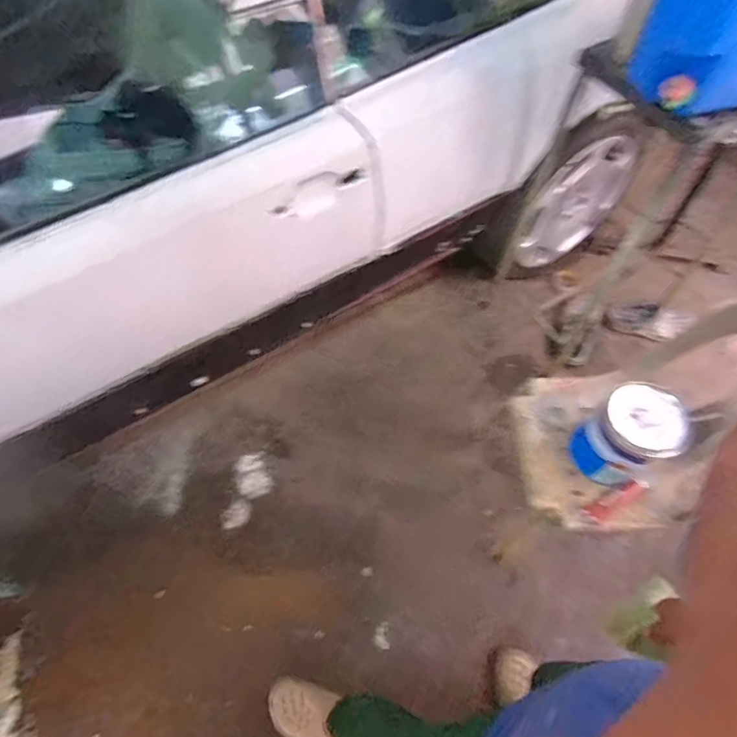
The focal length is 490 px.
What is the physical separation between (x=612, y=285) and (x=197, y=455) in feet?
5.176

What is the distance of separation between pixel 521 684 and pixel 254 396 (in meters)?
1.080

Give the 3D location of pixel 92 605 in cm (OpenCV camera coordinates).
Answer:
(-75.7, 64.9, 135.5)

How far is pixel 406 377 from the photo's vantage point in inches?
66.01

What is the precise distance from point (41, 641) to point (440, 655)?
3.370 feet

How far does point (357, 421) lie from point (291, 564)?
468 millimetres

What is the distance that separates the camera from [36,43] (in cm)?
127.7

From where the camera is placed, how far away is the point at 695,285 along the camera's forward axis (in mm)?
1832

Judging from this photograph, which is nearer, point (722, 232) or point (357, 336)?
point (357, 336)

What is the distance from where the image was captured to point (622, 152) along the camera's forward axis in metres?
1.580

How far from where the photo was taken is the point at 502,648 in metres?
1.244

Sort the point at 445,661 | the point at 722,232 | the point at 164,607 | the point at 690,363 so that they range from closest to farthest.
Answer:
the point at 445,661, the point at 164,607, the point at 690,363, the point at 722,232

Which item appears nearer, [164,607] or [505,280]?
[164,607]

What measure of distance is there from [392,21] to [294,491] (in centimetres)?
138.4

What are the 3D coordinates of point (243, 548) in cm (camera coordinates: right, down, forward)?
(-35.0, 50.2, 138.2)

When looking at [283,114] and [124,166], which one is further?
[283,114]

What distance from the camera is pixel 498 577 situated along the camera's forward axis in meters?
1.310

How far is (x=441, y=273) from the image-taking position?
68.03 inches

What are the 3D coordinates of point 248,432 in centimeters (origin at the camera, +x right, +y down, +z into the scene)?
(-37.8, 20.3, 155.8)

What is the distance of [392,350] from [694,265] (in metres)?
1.184

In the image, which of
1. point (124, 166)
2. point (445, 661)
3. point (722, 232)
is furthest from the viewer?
point (722, 232)

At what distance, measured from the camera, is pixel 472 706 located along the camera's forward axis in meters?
1.186

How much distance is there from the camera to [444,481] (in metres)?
1.491
